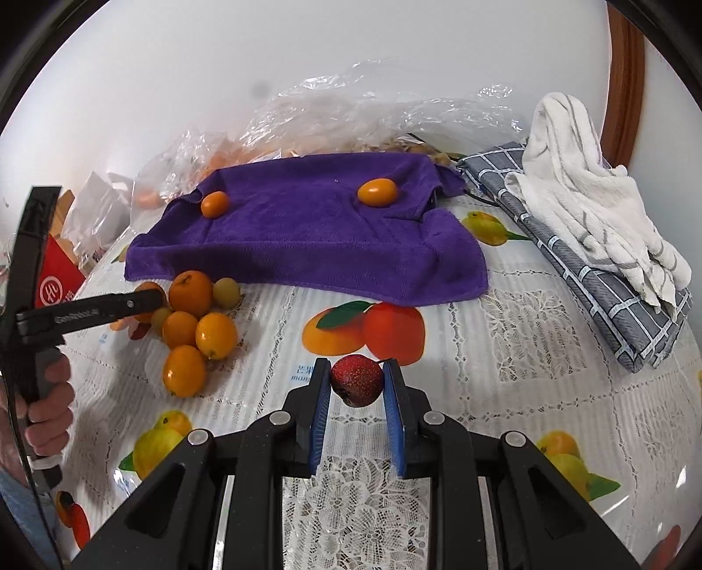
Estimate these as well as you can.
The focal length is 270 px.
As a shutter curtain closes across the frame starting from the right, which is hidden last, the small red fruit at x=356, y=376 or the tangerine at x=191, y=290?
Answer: the tangerine
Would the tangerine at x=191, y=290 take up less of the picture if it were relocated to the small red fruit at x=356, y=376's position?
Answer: no
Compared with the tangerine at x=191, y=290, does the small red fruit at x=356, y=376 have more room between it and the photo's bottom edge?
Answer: no
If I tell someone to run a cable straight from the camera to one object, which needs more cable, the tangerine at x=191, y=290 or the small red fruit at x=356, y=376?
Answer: the tangerine
